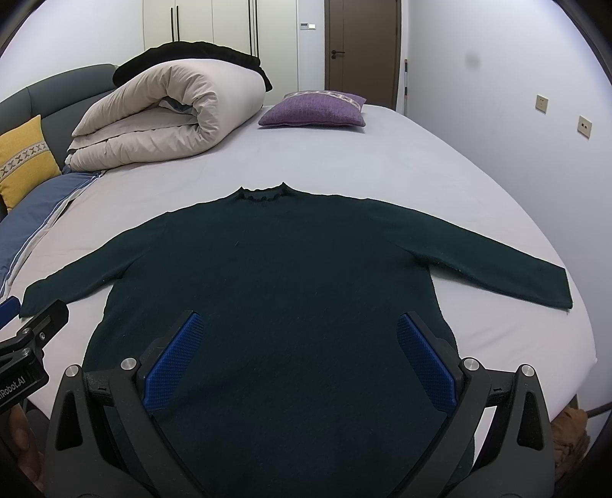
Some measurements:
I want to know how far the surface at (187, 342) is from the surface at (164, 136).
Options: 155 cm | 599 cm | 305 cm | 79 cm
79 cm

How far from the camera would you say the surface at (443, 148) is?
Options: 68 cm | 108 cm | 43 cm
68 cm

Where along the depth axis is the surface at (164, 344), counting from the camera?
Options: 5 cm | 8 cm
8 cm

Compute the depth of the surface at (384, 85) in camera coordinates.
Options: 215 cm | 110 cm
215 cm

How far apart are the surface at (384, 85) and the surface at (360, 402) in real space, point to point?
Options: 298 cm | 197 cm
298 cm

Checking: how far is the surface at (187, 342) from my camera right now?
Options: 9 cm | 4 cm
9 cm

